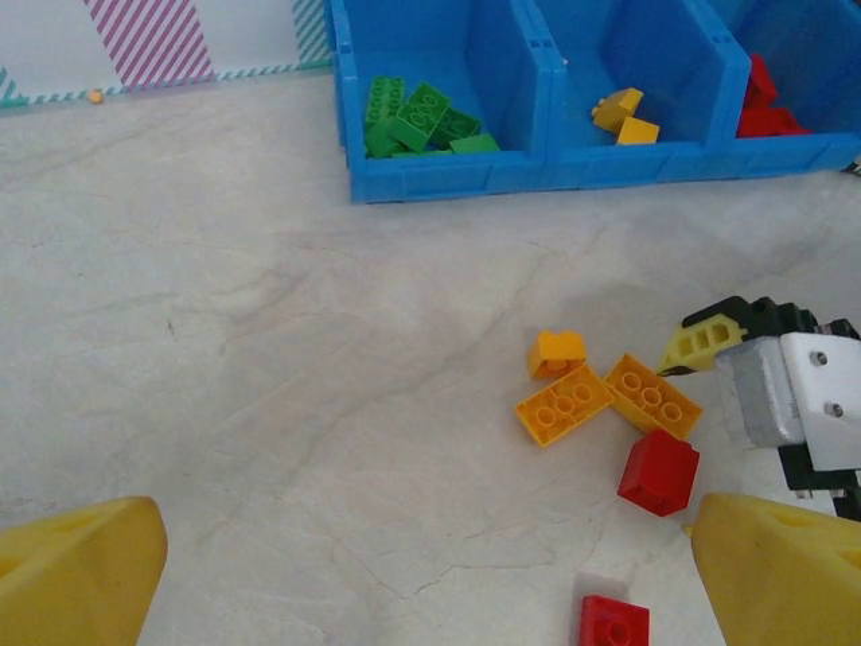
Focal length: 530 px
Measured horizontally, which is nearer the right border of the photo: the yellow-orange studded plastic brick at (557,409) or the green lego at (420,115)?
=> The yellow-orange studded plastic brick
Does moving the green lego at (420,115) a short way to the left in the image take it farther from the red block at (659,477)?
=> Yes
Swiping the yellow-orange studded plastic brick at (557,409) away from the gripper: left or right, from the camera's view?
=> Right
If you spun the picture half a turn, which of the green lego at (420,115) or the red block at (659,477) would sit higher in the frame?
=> The red block
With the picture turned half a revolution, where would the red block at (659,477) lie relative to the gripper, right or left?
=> Left
